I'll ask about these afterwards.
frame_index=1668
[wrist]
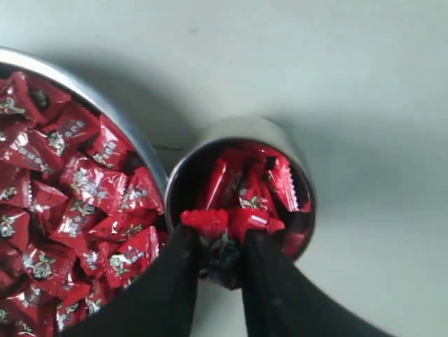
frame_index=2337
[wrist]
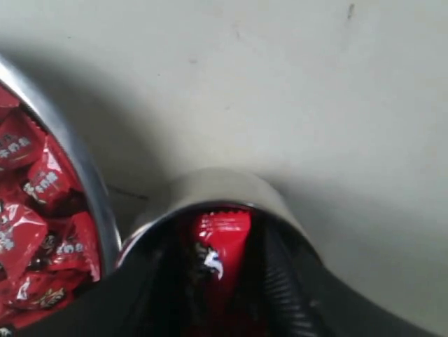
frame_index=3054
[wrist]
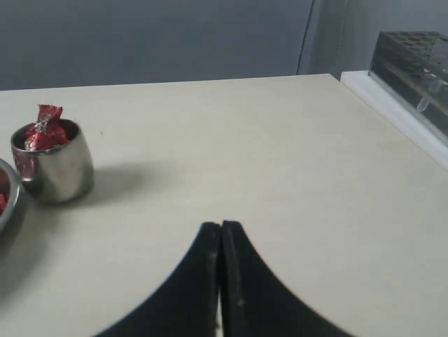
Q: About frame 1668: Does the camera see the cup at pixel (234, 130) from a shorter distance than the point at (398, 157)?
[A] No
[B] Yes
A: [B] Yes
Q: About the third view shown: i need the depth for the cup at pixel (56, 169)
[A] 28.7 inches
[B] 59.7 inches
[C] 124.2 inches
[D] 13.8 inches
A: [D] 13.8 inches
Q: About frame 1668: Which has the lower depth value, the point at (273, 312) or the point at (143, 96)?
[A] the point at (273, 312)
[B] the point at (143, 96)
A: [A] the point at (273, 312)
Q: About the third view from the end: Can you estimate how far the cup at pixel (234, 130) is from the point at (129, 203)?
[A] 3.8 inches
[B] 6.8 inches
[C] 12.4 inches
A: [A] 3.8 inches
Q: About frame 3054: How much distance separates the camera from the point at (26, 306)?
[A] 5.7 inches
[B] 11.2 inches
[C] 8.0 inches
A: [B] 11.2 inches
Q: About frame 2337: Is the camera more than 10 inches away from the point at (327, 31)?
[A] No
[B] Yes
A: [A] No
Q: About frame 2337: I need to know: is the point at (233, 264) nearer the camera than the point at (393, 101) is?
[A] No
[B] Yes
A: [B] Yes
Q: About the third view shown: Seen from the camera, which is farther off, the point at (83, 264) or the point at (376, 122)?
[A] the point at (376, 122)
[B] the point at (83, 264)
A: [A] the point at (376, 122)
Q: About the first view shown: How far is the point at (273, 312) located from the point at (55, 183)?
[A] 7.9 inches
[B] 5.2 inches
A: [A] 7.9 inches
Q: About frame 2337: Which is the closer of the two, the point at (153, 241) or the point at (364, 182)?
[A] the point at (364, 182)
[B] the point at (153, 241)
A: [B] the point at (153, 241)
